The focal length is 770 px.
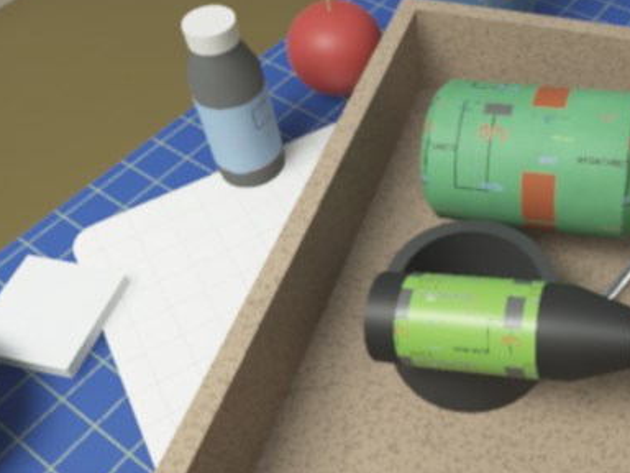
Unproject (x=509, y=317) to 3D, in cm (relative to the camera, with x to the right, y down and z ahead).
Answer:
(8.2, 3.5, 32.0)

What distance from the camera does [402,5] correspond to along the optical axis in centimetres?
51.7

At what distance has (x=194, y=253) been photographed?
503mm

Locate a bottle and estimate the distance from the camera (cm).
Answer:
(232, 99), 47.1 cm

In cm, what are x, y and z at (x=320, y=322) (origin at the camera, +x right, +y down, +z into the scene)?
(0.5, 4.9, 45.5)

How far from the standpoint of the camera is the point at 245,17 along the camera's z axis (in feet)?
7.416

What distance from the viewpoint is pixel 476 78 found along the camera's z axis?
539 millimetres

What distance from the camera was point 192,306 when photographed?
18.83 inches

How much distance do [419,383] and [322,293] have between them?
82mm

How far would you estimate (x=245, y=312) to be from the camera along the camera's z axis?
379 millimetres

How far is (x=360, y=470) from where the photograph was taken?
15.60 inches

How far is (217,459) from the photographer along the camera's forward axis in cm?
36.2
